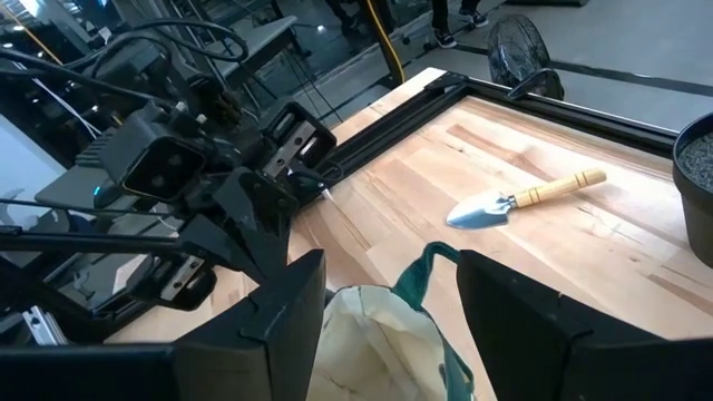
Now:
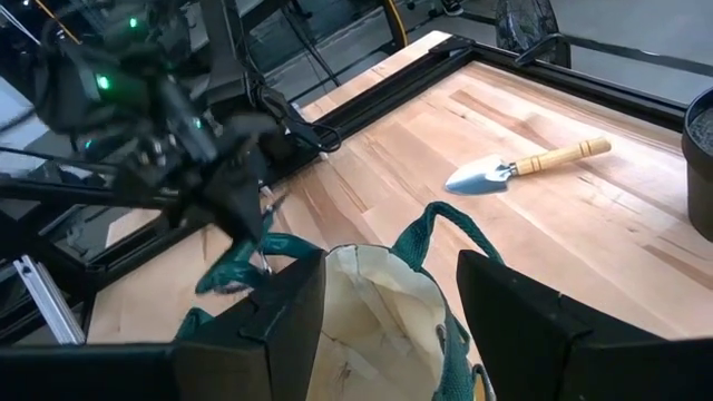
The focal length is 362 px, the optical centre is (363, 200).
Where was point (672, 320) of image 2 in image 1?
hidden
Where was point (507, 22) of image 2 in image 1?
[499, 54]
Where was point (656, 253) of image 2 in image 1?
[660, 282]
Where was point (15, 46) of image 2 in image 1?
[27, 95]
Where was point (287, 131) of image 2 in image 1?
[290, 172]
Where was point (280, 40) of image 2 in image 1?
[281, 78]
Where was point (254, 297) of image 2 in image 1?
on the gripper
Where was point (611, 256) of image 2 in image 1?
[615, 287]
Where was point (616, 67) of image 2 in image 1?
[610, 90]
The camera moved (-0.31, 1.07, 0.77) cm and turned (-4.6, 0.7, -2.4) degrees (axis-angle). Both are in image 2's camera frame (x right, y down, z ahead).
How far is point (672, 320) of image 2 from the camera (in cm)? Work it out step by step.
In image 1: hidden, so can't triangulate
Depth ≈ 26.8 cm
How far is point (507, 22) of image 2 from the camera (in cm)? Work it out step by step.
In image 1: (499, 54)
Lens distortion: small
Corrected for the turn = (499, 54) rotated by (4.6, -0.7, 2.4) degrees = (506, 26)
Shift in y = 26 − 22 = 4 px, too small to triangulate
Depth ≈ 152.3 cm
